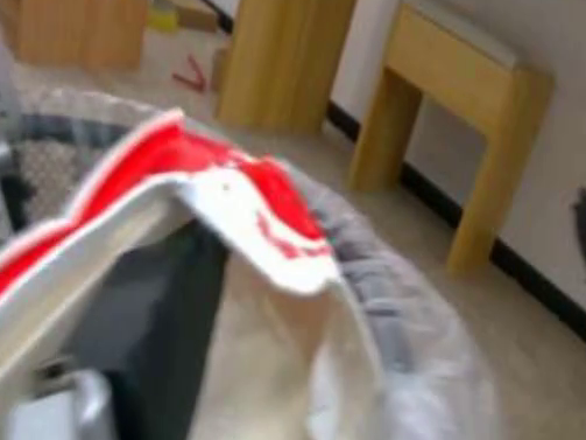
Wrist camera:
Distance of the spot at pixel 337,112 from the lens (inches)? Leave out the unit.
75.9
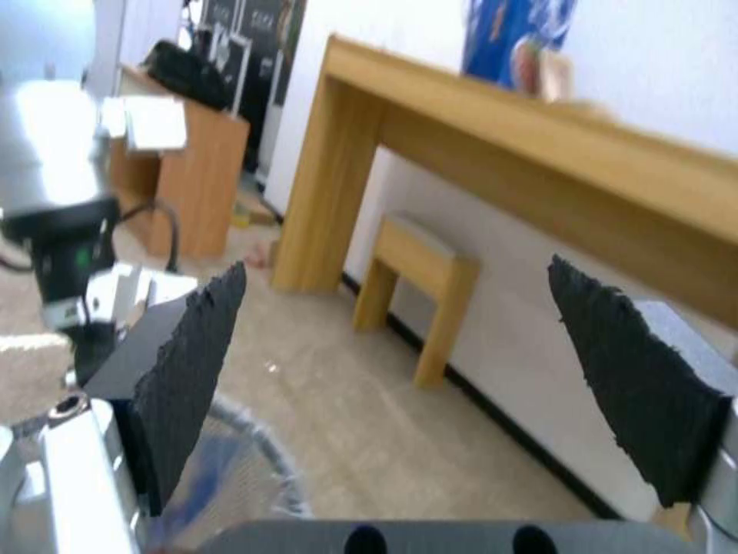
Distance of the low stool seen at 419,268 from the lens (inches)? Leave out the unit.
56.8
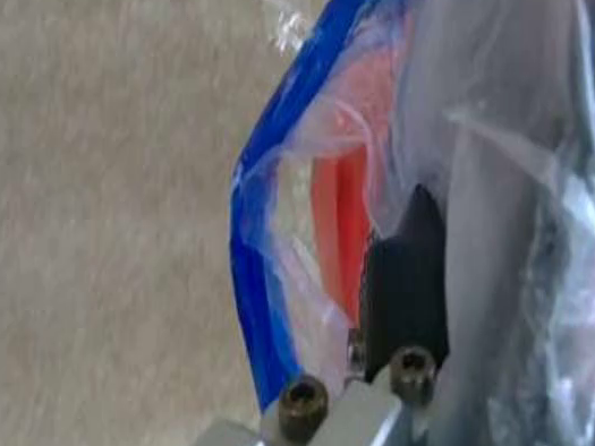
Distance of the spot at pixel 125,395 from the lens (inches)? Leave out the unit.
18.8
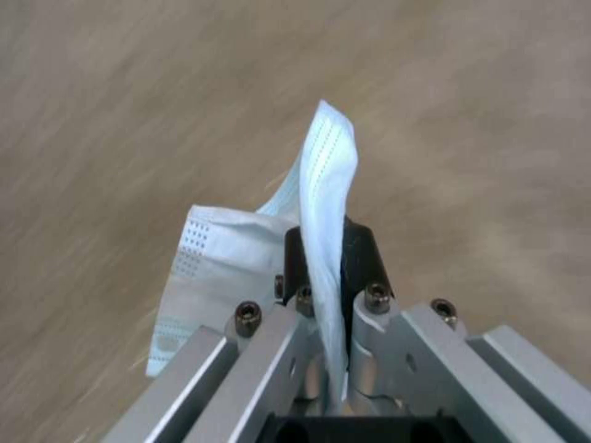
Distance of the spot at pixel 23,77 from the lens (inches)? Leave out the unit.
11.5
